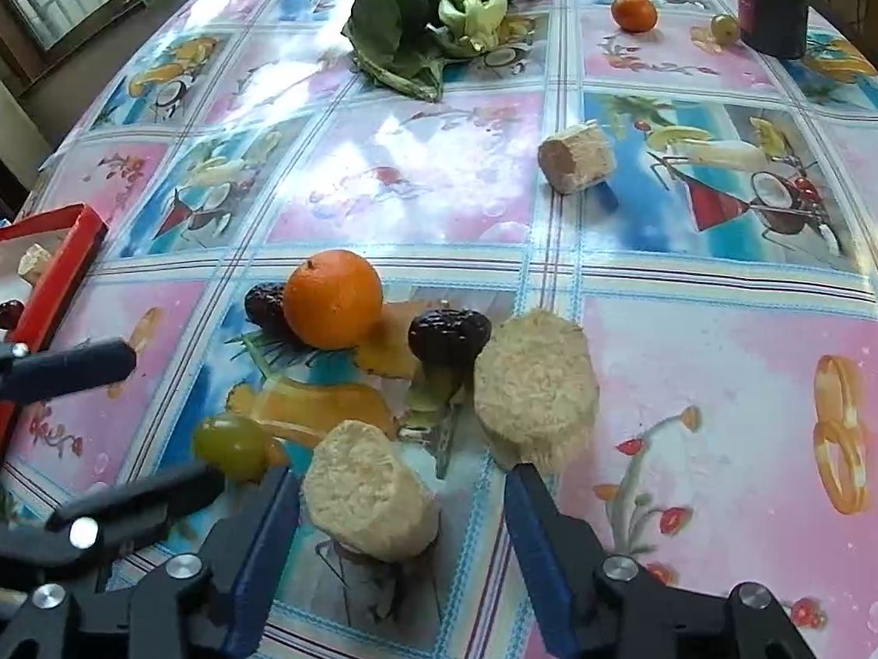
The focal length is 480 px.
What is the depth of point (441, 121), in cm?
24.0
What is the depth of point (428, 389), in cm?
15.8
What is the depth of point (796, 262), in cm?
13.3
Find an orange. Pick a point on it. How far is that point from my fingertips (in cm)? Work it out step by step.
Where the fingertips would meet: pixel (403, 487), depth ≈ 12.9 cm
Orange: pixel (333, 294), depth ≈ 15.7 cm
Ahead = object depth − fingertip depth = 15.7 − 12.9 = 2.8 cm
Right of the fingertips ≈ -2.3 cm
Down from the fingertips ≈ -5.7 cm
Distance = √(ahead² + right² + down²) = √(2.8² + (-2.3)² + (-5.7)²) = 6.8 cm
